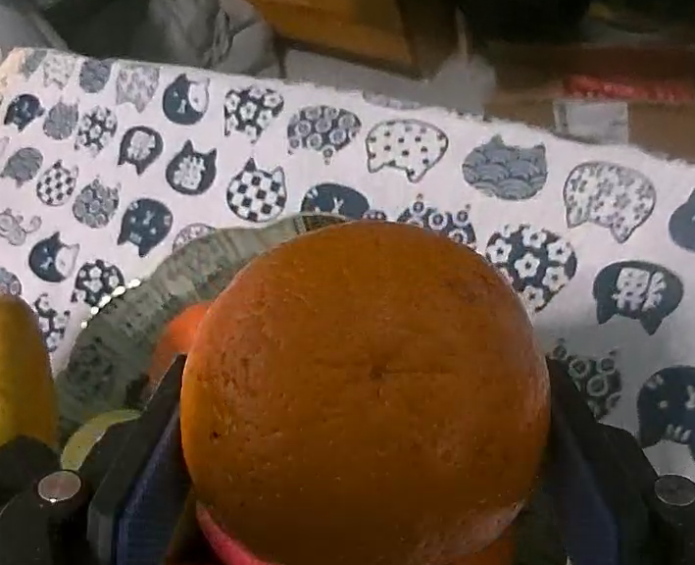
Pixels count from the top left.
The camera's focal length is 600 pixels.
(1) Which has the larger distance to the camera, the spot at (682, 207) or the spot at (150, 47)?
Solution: The spot at (150, 47)
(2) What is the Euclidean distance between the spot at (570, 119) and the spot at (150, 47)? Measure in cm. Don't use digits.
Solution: Fifty-five centimetres
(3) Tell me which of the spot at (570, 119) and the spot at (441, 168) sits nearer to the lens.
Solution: The spot at (441, 168)
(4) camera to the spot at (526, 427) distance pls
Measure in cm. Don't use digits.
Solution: Nine centimetres
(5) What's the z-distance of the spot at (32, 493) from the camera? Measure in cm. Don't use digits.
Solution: Seven centimetres
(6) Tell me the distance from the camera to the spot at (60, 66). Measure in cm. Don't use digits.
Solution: Forty-three centimetres
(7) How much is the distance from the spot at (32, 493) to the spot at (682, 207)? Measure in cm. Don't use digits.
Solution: Twenty-six centimetres
